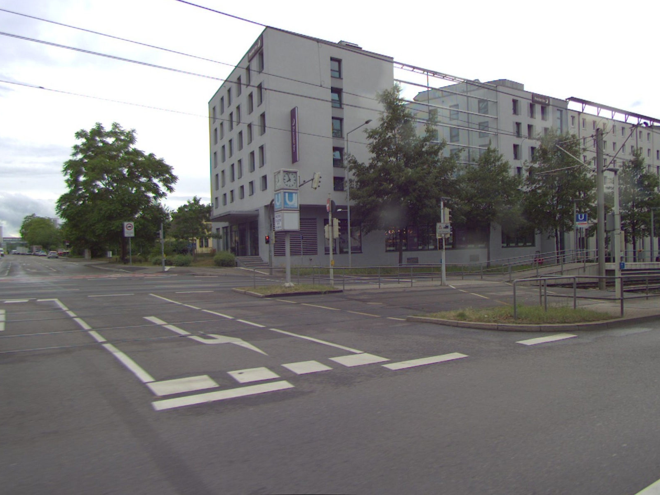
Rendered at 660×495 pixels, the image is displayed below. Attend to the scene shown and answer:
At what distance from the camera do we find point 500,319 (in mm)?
8499

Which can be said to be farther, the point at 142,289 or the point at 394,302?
the point at 142,289

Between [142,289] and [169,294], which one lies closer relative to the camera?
[169,294]

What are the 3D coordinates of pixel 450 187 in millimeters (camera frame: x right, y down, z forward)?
(10914, -5252, 37458)

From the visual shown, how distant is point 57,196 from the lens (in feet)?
128

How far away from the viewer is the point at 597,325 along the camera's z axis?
8.37 meters

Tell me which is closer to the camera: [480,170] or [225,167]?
[480,170]

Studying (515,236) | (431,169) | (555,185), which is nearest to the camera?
(431,169)

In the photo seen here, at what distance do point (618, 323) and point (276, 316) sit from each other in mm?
7355

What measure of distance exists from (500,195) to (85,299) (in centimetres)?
3930

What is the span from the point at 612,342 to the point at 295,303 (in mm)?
7571

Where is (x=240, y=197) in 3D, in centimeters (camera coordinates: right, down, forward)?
(-971, -523, 4365)

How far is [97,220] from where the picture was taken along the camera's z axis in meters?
39.6

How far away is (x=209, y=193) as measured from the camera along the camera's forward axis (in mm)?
54505

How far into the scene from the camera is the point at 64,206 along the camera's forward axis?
1587 inches

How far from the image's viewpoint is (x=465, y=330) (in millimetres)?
8058

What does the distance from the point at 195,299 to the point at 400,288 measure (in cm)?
826

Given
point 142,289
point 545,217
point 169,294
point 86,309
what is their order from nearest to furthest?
point 86,309
point 169,294
point 142,289
point 545,217

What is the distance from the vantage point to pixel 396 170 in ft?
114

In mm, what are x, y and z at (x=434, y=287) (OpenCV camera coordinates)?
(4520, 1661, 17883)

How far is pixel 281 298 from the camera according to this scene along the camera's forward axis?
13.3 meters

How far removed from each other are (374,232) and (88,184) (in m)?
29.2

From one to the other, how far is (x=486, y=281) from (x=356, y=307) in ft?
39.4
